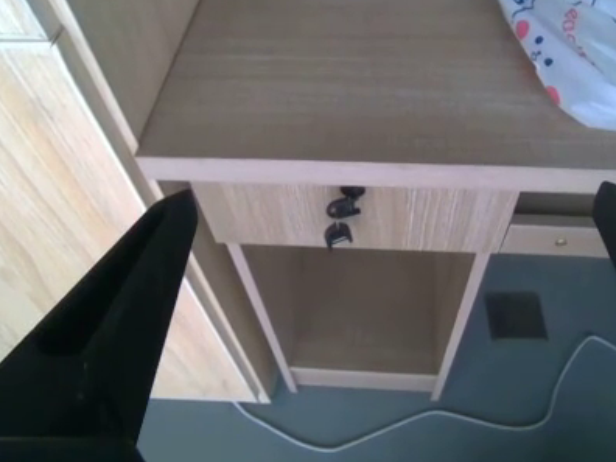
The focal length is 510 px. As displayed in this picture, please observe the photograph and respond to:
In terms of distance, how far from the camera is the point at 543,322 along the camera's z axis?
1038 mm

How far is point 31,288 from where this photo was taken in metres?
0.619

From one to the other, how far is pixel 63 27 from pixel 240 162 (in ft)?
0.486

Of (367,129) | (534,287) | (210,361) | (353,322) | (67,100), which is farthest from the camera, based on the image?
(534,287)

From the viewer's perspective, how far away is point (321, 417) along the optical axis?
97.0cm

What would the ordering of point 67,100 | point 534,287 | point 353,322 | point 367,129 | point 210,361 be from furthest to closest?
point 534,287
point 353,322
point 210,361
point 367,129
point 67,100

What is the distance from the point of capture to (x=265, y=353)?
34.39 inches

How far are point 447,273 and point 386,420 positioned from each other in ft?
1.122

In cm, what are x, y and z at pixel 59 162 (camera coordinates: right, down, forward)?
(-19.7, -5.5, 43.4)

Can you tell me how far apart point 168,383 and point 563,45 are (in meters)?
0.735

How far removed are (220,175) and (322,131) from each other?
0.091 meters

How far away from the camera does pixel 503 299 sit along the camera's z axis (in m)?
1.073

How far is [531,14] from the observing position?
0.418 meters

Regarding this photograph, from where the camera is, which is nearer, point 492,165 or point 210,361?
point 492,165

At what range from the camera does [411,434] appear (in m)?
0.942

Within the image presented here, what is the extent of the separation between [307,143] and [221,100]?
0.094 metres

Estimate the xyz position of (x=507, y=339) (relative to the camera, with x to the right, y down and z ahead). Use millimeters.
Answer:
(405, 220, 1025)

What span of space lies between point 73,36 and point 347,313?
688 mm

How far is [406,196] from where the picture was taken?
450mm

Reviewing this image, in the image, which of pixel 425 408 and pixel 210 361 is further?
pixel 425 408

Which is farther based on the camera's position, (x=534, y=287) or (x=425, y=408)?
(x=534, y=287)

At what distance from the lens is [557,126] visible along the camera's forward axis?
1.356 feet

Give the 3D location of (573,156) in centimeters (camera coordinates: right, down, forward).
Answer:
(20.9, -5.8, 39.4)
